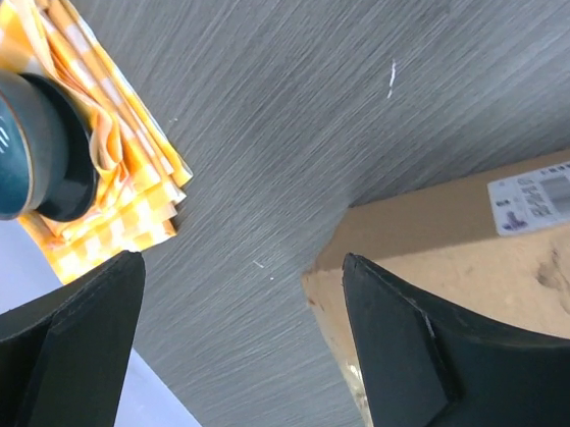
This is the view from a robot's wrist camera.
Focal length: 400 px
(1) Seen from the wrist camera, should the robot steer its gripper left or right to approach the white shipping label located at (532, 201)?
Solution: right
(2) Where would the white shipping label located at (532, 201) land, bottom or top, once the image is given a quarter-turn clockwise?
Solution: bottom
